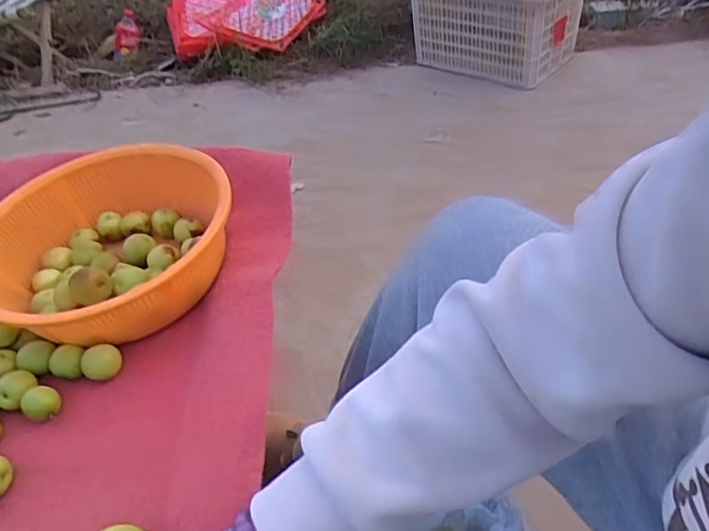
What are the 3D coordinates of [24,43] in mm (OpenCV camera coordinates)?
(-995, -672, 1782)

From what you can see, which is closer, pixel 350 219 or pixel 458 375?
pixel 458 375

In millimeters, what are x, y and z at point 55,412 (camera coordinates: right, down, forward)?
(-268, 133, 529)

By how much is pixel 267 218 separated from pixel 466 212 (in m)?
0.25

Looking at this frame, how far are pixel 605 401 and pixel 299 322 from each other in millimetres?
810

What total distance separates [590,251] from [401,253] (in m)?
0.96

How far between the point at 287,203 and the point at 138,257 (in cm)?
17.2

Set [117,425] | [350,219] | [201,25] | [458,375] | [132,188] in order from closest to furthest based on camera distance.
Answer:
[458,375]
[117,425]
[132,188]
[350,219]
[201,25]

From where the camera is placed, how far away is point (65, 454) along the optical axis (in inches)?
19.93

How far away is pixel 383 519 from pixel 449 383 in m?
0.09

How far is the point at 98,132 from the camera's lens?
1634mm

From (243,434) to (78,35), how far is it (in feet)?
6.04

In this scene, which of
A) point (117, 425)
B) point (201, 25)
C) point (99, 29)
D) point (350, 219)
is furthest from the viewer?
point (99, 29)

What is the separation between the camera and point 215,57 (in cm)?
163.7

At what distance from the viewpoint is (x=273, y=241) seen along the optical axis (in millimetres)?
620

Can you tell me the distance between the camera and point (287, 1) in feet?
5.29

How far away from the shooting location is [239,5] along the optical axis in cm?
162.0

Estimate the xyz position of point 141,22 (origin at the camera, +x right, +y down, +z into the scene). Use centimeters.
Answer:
(-65.0, -74.4, 177.9)

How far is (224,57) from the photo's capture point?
64.25 inches

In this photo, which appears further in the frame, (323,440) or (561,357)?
(323,440)

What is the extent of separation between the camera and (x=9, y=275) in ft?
2.02

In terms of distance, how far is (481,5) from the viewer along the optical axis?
146.0 cm

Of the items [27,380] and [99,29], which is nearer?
[27,380]
